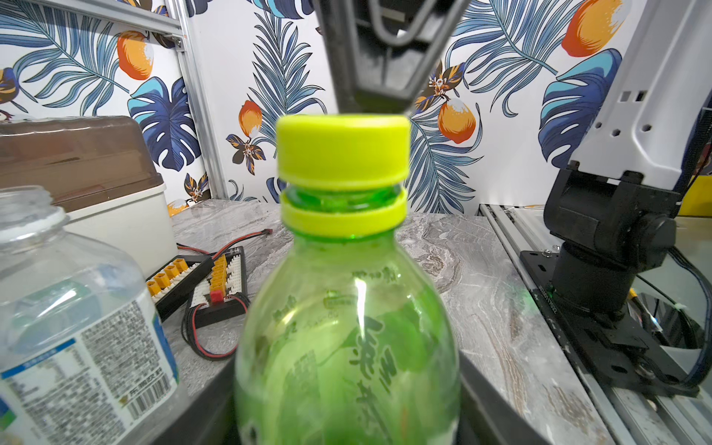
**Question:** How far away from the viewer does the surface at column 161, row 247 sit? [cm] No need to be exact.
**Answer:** It's roughly 35 centimeters from the lens.

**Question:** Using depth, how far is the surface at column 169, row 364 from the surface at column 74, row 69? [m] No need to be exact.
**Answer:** Roughly 0.57 meters in a straight line.

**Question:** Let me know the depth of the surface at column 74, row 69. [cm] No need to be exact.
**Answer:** Approximately 45 centimeters.

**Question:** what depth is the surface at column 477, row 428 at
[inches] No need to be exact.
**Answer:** Roughly 3 inches.

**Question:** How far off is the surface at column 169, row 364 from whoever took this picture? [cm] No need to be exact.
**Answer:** Maybe 17 centimeters.

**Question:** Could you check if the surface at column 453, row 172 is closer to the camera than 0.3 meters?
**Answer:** no

